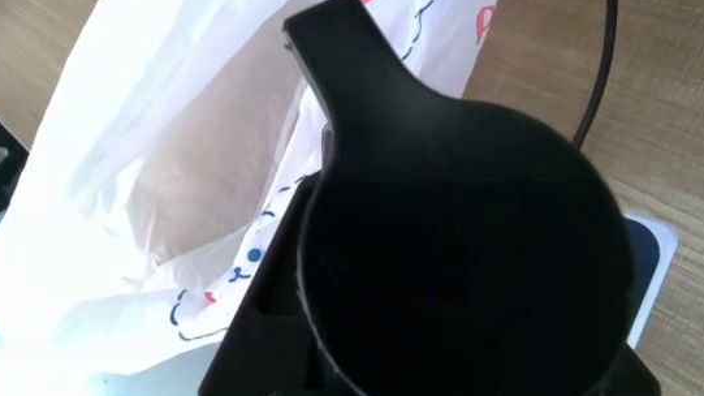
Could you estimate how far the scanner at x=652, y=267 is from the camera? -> The scanner at x=652, y=267 lies at roughly 0.139 meters from the camera.
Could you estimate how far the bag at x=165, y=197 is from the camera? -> The bag at x=165, y=197 lies at roughly 0.306 meters from the camera.
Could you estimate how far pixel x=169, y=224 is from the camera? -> Pixel x=169, y=224 lies at roughly 0.302 meters from the camera.
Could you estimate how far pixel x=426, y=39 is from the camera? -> Pixel x=426, y=39 lies at roughly 0.178 meters from the camera.
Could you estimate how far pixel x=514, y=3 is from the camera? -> Pixel x=514, y=3 lies at roughly 0.248 meters from the camera.
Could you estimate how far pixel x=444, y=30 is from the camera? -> Pixel x=444, y=30 lies at roughly 0.181 meters from the camera.
